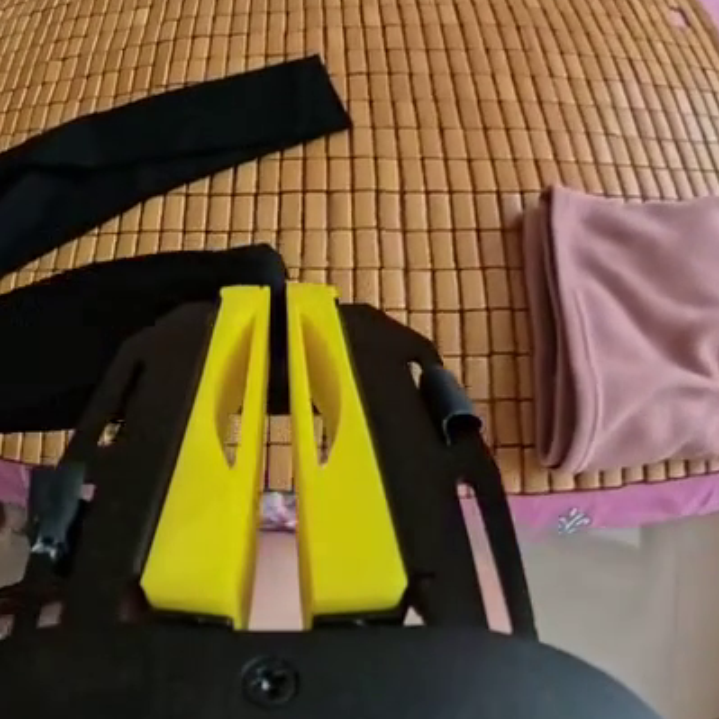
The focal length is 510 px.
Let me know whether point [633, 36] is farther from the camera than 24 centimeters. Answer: Yes
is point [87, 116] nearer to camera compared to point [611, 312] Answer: No
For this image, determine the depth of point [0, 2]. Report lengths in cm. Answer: I'd estimate 52.0 centimeters.
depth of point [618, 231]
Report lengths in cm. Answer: Approximately 40.7 centimeters.
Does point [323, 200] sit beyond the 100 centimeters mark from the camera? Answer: No
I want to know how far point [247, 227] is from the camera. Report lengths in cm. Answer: Roughly 44.8 centimeters.
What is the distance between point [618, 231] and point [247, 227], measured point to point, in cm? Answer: That's roughly 33.4 centimeters.
